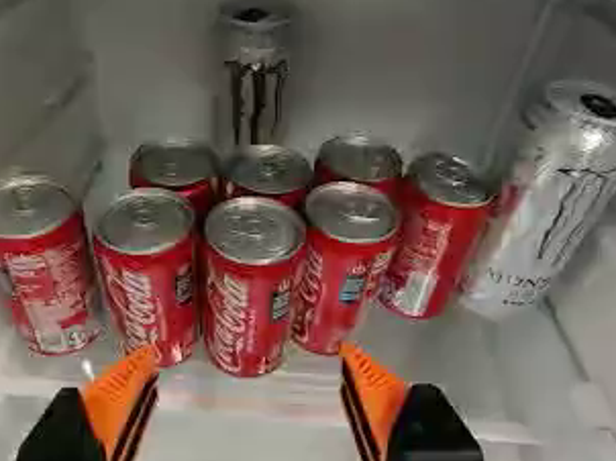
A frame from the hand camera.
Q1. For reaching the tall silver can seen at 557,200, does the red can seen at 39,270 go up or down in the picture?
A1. up

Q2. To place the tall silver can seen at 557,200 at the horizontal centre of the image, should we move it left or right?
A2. left

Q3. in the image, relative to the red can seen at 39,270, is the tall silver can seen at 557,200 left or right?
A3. right

